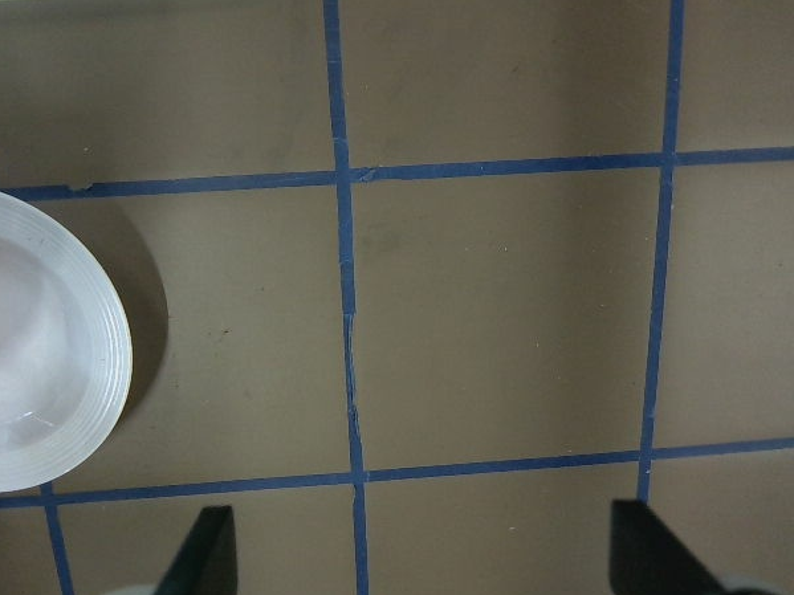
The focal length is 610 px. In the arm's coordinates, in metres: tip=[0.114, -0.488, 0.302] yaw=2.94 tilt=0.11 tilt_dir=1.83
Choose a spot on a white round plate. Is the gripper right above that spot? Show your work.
White round plate: pixel (39, 399)
Spot straight below the gripper: (369, 295)
Offset right in the picture ≈ -0.248 m
Offset up in the picture ≈ -0.071 m
Picture right, in the arm's axes = (cos(yaw), sin(yaw)) = (cos(2.94), sin(2.94)) = (-0.980, 0.200)
Picture up, in the arm's axes = (-sin(yaw), cos(yaw)) = (-0.200, -0.980)
Move = offset right × picture right + offset up × picture up = -0.248 × (-0.980, 0.200) + (-0.071) × (-0.200, -0.980) = (0.257, 0.020) m
Goal = tip + move = (0.114, -0.488) + (0.257, 0.020) = (0.371, -0.468) m
Length of the move = √(0.257² + 0.020²) = 0.258 m
Lined up (within 0.02 m)? 0.258 ≥ 0.02, so no
